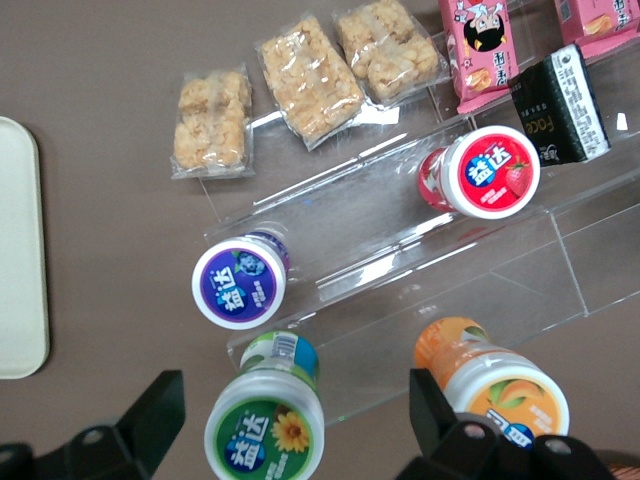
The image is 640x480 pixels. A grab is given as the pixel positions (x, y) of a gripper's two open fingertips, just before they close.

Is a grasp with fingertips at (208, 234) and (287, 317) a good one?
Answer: Yes

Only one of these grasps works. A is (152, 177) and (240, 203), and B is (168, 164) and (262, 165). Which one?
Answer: B

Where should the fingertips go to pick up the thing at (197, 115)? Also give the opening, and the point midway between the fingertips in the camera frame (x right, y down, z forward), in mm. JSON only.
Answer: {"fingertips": [[171, 110], [262, 133]], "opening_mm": 89, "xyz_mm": [-101, -112, 363]}

